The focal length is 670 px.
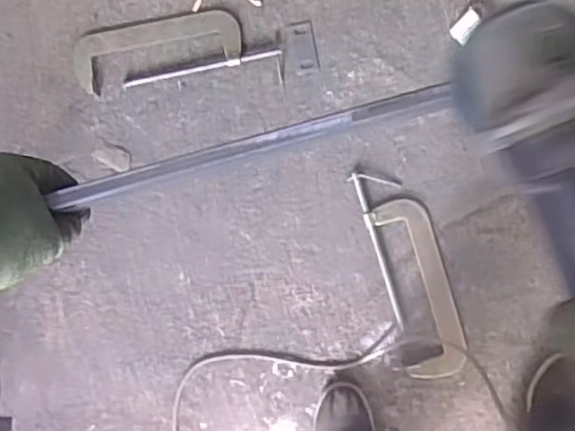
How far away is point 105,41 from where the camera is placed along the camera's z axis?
4.356 ft

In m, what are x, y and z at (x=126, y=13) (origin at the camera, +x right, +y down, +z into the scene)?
(-0.323, -0.405, 1.340)

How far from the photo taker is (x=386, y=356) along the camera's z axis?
1.237 meters

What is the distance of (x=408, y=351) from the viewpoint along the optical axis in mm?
1231

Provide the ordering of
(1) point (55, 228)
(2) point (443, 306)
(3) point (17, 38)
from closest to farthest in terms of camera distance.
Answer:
(1) point (55, 228) → (2) point (443, 306) → (3) point (17, 38)

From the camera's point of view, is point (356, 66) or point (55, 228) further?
point (356, 66)

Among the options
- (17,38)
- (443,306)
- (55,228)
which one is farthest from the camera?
(17,38)

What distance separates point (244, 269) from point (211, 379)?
21.7 cm

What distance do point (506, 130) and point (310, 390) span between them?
996mm

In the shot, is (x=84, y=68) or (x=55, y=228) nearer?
(x=55, y=228)

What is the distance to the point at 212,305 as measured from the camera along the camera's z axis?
1278 millimetres

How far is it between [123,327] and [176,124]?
1.342 ft

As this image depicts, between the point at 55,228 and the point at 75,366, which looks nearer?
the point at 55,228

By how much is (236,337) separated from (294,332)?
11.0 centimetres

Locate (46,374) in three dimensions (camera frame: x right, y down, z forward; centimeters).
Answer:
(-47.4, 31.1, 130.4)

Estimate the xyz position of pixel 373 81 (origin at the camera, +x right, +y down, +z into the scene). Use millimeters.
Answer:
(163, -251, 1266)

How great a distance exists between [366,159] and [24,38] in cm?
75.5

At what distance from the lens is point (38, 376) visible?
1309mm

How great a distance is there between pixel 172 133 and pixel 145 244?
0.223 meters

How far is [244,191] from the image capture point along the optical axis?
1.276 metres

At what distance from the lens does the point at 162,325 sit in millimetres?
1279

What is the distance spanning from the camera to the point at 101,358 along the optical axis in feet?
4.271

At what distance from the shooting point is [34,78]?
4.466ft
